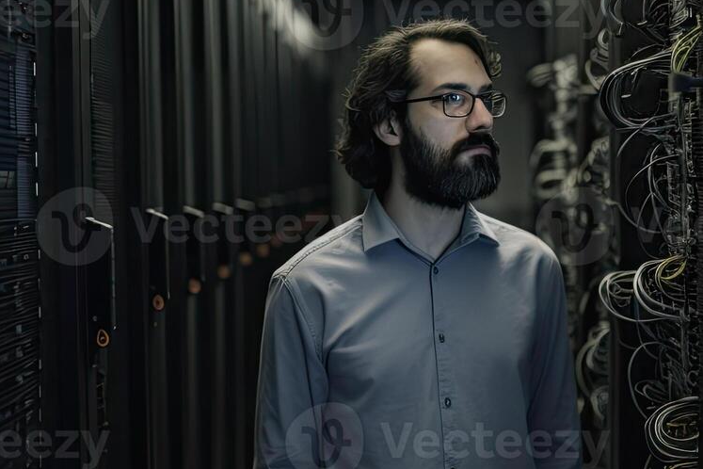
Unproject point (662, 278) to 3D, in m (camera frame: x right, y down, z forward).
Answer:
(0.58, 0.08, 2.11)

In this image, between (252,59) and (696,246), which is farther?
(252,59)

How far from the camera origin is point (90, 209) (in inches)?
80.8

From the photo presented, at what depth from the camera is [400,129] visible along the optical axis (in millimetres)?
2133

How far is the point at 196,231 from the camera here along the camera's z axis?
9.61 feet

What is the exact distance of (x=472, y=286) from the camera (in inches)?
81.2

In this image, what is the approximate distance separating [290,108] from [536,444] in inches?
183

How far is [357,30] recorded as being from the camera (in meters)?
9.16

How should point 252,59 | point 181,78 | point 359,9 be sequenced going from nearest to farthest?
point 181,78 → point 252,59 → point 359,9

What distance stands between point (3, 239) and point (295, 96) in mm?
5358

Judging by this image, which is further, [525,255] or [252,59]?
[252,59]

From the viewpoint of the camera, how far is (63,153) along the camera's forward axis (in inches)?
77.7

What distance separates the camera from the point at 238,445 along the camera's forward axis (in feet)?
13.4

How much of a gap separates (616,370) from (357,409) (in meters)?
0.69

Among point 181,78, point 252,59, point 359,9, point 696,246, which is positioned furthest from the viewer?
point 359,9

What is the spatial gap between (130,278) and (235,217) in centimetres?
154

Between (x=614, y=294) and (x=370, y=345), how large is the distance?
0.63m

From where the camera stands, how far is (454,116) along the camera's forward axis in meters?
2.10

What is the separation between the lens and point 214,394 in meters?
3.39

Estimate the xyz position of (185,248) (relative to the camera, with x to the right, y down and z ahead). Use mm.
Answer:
(-400, 33, 2773)

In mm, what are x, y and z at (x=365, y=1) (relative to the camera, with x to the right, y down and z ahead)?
(114, -1834, 9007)

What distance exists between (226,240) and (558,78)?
1.18 m

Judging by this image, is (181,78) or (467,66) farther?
(181,78)
